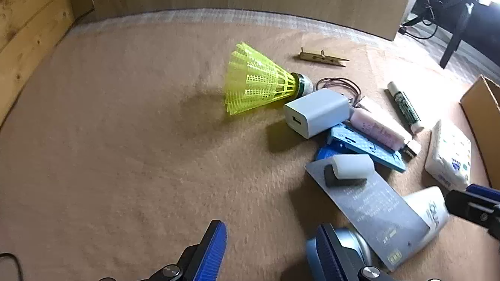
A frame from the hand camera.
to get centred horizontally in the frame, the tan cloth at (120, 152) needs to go right.
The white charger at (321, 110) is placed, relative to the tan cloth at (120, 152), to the right in this shot.
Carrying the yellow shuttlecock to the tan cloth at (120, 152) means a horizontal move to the left in the frame.
